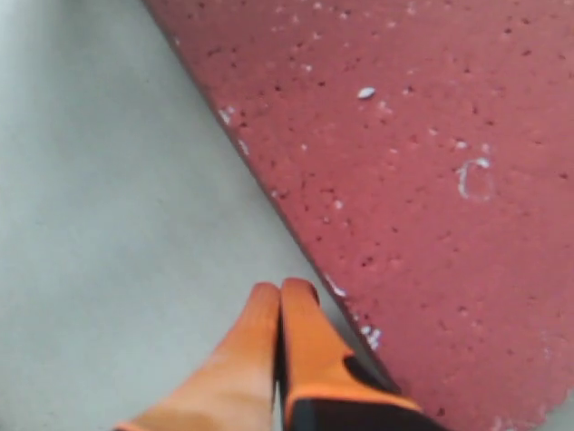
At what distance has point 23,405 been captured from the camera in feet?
0.502

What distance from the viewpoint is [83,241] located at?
157mm

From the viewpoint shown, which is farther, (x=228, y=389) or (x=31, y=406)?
(x=31, y=406)

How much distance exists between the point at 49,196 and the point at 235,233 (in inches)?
2.63

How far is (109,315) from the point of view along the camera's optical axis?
0.509ft

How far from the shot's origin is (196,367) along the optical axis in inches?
6.08

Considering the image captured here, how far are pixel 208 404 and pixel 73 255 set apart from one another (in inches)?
4.37

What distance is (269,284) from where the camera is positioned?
0.364 feet

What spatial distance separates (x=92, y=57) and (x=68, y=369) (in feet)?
0.361

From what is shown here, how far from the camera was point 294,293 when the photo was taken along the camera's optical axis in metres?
0.107

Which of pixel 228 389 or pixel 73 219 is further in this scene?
pixel 73 219

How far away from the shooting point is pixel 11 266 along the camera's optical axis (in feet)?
0.513

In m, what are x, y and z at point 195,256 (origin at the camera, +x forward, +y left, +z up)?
(0.157, 0.032, -0.014)

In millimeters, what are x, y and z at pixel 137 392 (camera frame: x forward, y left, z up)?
(154, 50, -59)

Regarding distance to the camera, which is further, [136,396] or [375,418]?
[136,396]

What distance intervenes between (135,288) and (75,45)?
3.59 inches

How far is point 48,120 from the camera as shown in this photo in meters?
0.160

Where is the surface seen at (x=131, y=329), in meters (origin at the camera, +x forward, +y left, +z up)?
(0.155, 0.053, -0.039)

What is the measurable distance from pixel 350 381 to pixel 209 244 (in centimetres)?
9.3

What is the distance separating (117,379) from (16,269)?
2.03 inches

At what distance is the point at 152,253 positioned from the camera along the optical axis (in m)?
0.157
